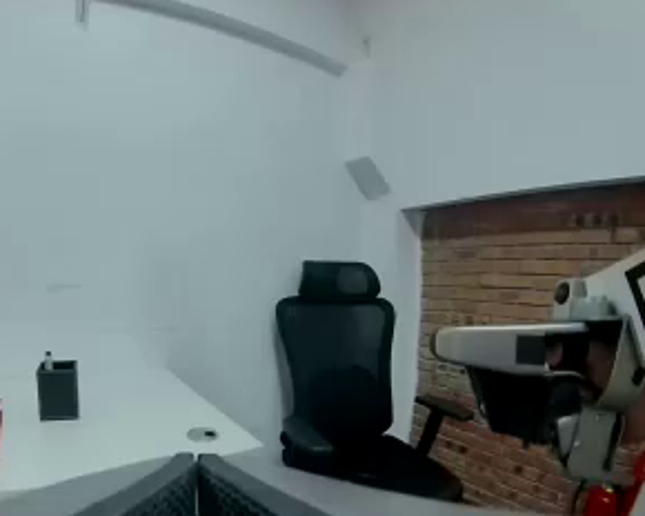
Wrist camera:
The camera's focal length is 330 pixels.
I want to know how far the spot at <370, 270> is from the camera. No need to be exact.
1.45 meters
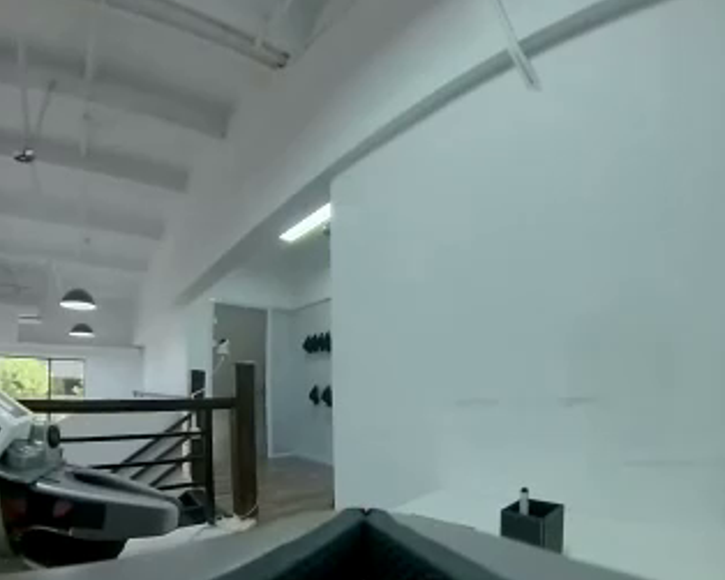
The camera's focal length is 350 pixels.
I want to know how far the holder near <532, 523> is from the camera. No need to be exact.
0.45 meters
